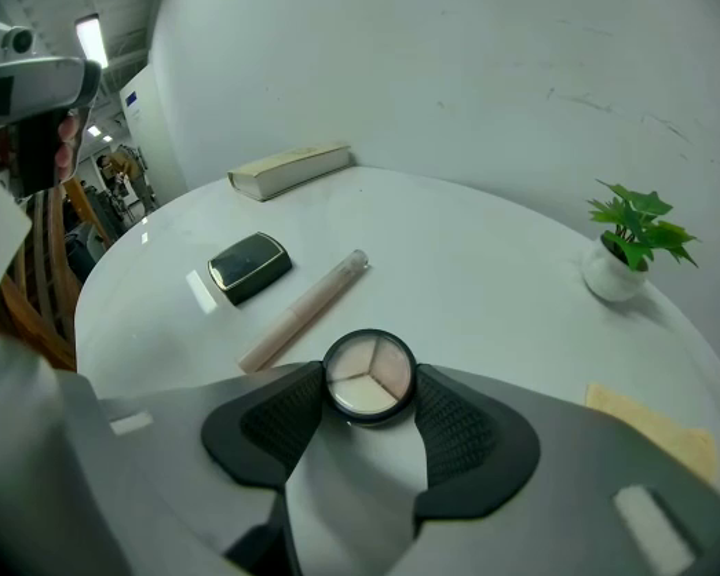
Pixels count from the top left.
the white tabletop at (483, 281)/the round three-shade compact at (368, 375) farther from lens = white tabletop
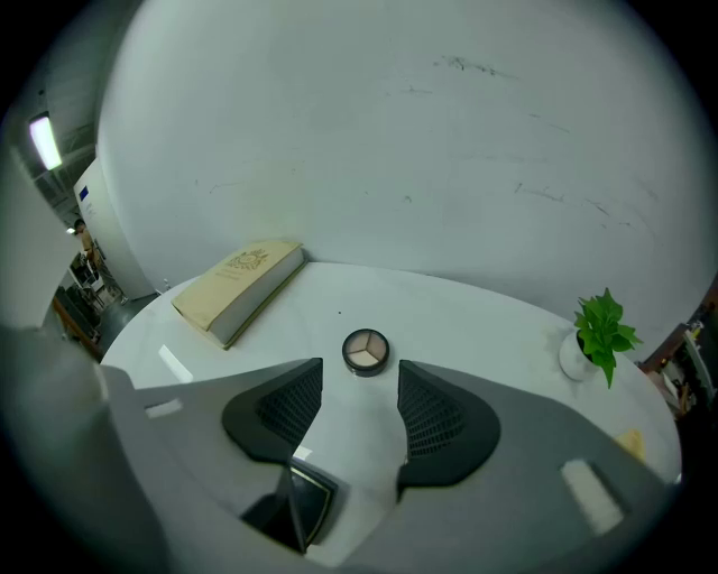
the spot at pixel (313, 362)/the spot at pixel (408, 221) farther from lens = spot at pixel (408, 221)
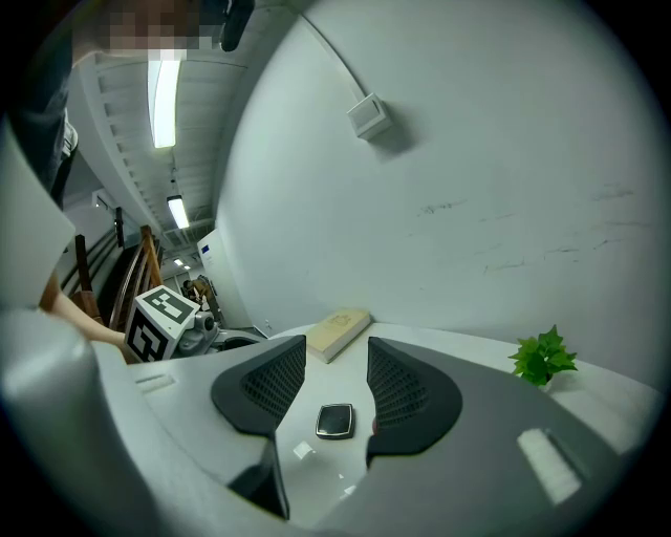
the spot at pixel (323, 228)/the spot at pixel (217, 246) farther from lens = spot at pixel (217, 246)
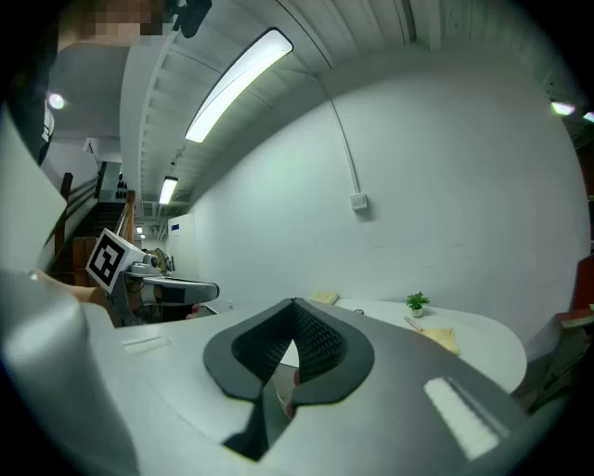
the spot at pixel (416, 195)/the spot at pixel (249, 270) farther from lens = spot at pixel (249, 270)
